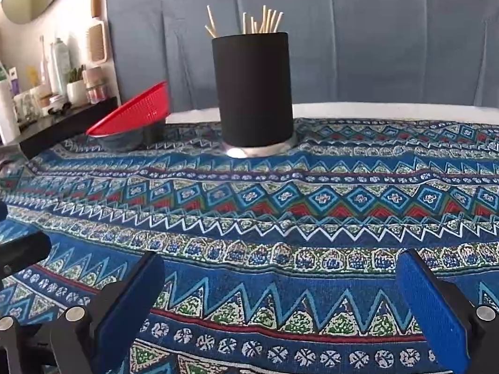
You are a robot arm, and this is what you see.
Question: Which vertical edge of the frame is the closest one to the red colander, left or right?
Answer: left

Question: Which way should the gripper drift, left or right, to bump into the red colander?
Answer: left

